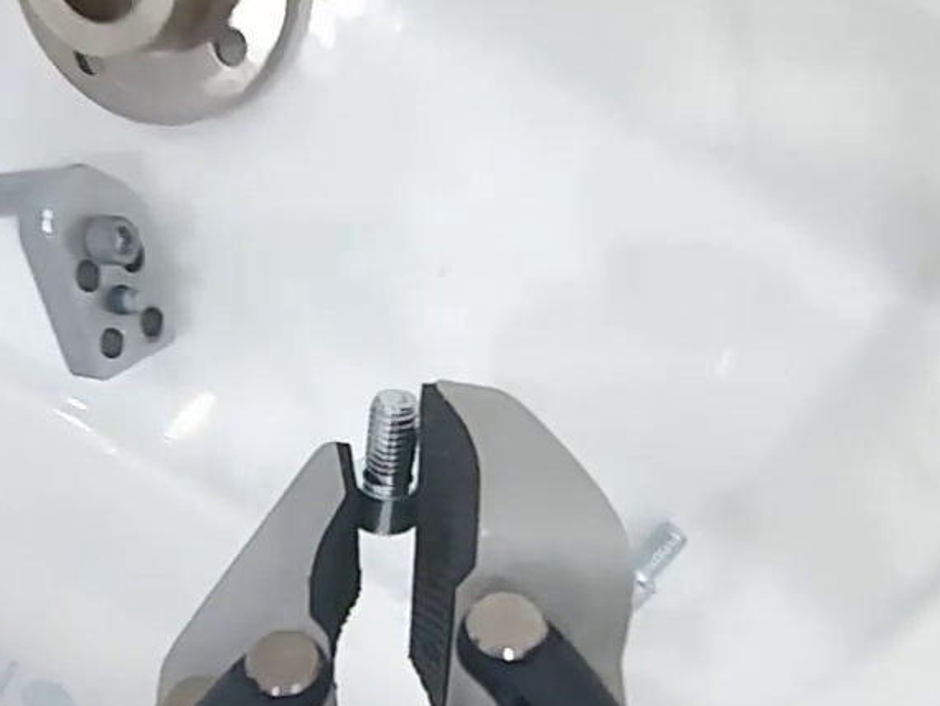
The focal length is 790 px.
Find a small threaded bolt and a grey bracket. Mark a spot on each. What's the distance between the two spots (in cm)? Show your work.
Small threaded bolt: pixel (394, 411), depth: about 11.7 cm
Grey bracket: pixel (93, 254), depth: about 17.7 cm
Difference in the image plane: about 7.8 cm
Depth difference = 17.7 - 11.7 = 6.0 cm
Total distance = sqrt(difference in the image plane^2 + depth difference^2) = sqrt(7.8^2 + 6.0^2) = 9.8 cm
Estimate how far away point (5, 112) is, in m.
0.179
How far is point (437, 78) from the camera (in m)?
0.154
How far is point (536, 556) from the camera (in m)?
0.094
